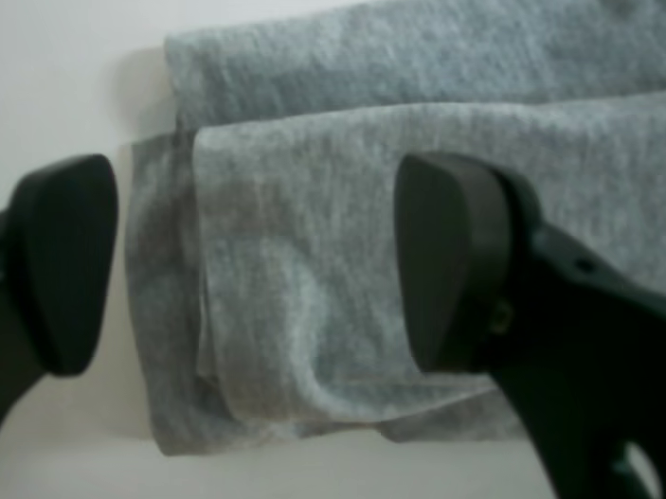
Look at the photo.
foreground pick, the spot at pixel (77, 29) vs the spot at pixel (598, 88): The spot at pixel (598, 88).
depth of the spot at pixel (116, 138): 210 millimeters.
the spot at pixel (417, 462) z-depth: 201 millimeters.
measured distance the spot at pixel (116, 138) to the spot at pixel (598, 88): 184 millimeters.
